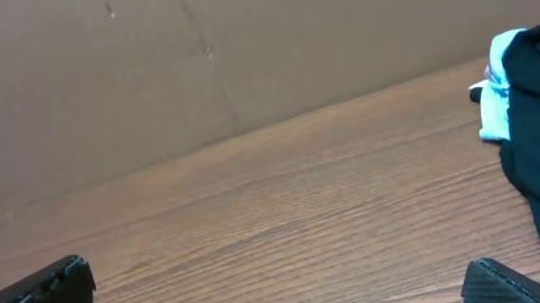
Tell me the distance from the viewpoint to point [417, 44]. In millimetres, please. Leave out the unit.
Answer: 590
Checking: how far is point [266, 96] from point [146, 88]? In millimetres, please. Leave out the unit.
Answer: 186
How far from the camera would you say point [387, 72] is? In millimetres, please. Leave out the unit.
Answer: 611
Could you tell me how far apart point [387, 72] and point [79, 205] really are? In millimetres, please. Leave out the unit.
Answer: 530
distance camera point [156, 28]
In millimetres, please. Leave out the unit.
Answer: 570
